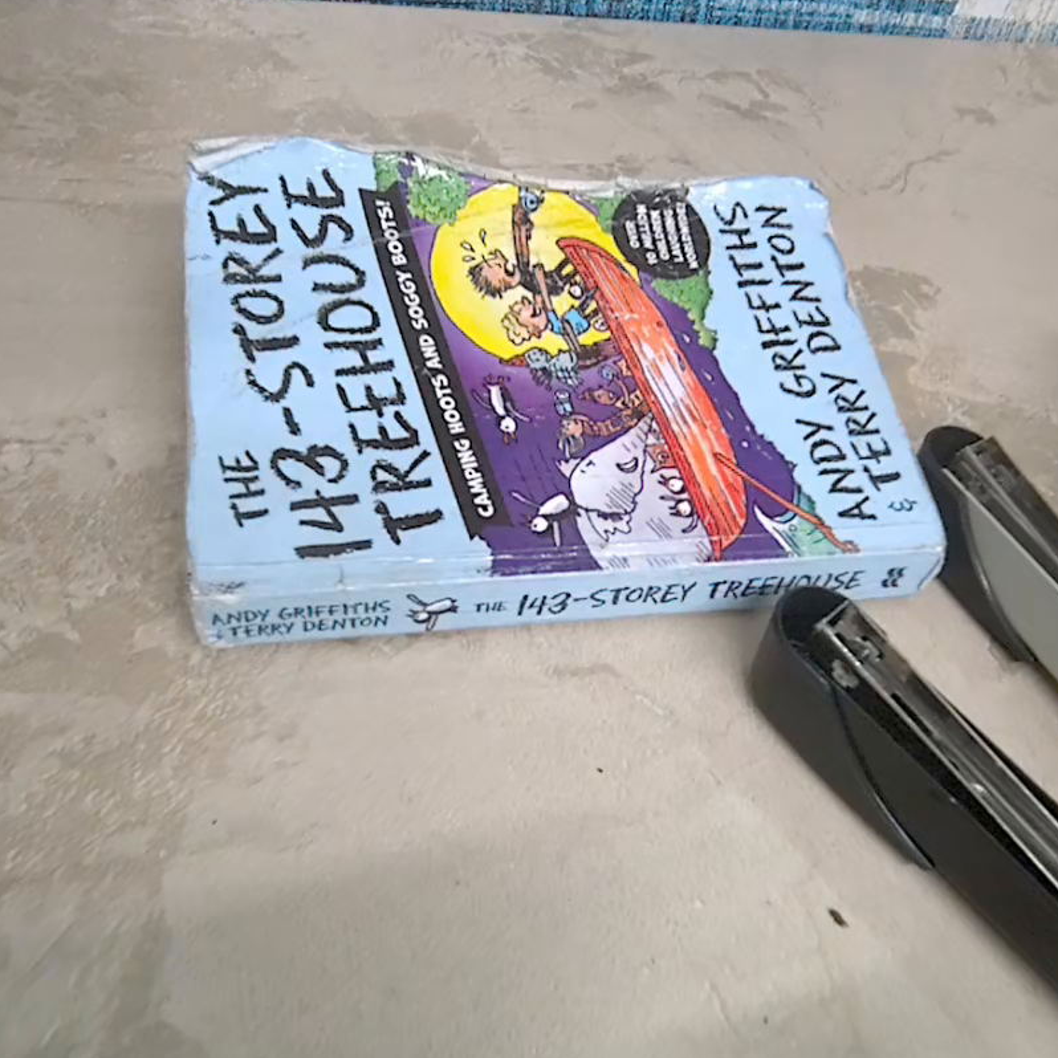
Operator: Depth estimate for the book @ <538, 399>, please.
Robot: 23.9 cm
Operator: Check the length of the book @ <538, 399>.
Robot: 19.4 cm
